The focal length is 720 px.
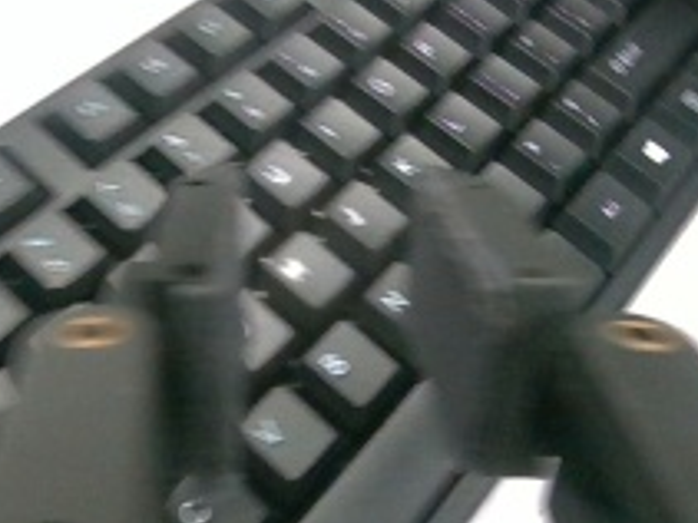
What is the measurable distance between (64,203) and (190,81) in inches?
1.72

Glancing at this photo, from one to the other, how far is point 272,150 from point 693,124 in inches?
4.32

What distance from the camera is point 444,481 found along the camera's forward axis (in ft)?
0.437

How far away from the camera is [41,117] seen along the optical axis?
0.511ft

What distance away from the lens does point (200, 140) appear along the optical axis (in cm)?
15.8

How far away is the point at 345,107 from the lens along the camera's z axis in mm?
172

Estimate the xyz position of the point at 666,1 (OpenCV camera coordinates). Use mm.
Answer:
(90, -74, 218)

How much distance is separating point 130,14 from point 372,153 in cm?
9.1

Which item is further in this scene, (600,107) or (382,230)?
(600,107)

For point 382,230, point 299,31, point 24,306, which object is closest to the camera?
point 24,306

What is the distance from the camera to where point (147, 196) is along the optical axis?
14.7cm

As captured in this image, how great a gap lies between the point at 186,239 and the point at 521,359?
0.042 metres

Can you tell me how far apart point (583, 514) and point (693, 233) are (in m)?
0.141

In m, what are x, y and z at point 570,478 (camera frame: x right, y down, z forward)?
(0.025, 0.024, 0.082)

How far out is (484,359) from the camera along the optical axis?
0.281 ft

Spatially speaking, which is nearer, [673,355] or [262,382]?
[673,355]

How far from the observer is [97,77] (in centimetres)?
16.6

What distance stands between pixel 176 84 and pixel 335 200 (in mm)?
47

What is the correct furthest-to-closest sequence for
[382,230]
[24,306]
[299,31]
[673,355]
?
[299,31], [382,230], [24,306], [673,355]

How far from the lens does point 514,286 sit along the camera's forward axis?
84 mm

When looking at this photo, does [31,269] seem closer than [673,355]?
No

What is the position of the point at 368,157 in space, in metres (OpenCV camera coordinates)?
(0.004, -0.024, 0.169)

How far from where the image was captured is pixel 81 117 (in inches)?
6.14
